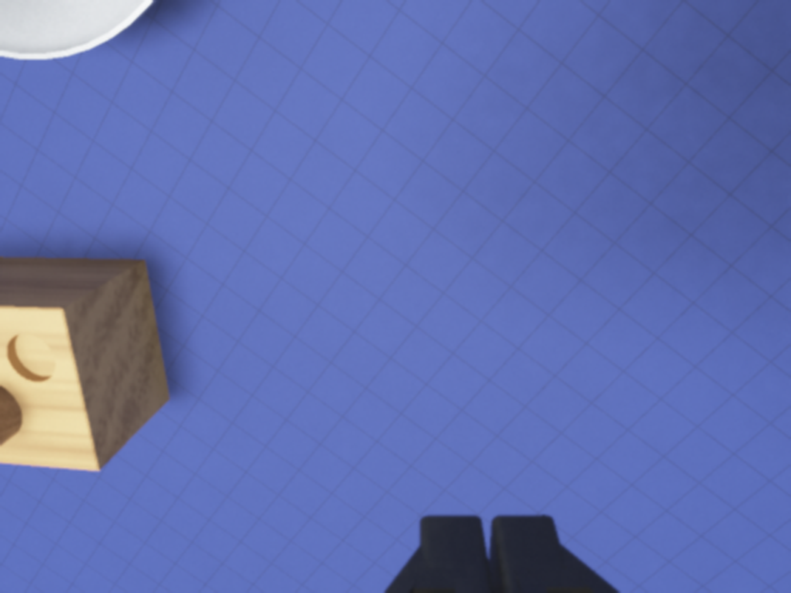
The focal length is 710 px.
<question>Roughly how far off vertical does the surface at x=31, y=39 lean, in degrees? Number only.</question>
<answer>27</answer>
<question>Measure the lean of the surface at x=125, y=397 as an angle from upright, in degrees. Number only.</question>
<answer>0</answer>
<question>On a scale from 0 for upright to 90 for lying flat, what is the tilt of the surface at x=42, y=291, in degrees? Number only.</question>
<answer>0</answer>
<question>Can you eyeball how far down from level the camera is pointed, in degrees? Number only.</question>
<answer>66</answer>
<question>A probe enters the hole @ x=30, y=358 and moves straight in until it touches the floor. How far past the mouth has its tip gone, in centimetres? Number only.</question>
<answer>0.4</answer>
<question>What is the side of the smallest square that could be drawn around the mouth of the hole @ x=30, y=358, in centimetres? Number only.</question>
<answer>1.7</answer>
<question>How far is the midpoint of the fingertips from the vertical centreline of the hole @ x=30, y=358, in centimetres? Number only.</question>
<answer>15.0</answer>
